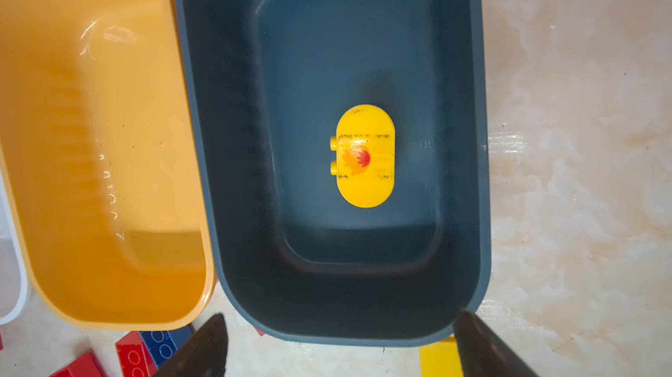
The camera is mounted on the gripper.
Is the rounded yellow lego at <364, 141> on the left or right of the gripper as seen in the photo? Should be right.
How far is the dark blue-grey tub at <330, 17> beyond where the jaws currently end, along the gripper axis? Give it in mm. Estimated 174 millimetres.
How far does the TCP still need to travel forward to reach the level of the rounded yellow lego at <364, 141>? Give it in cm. The rounded yellow lego at <364, 141>: 11.1 centimetres.
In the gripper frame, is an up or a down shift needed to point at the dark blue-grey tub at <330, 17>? Go up.
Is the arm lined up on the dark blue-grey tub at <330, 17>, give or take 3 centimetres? No
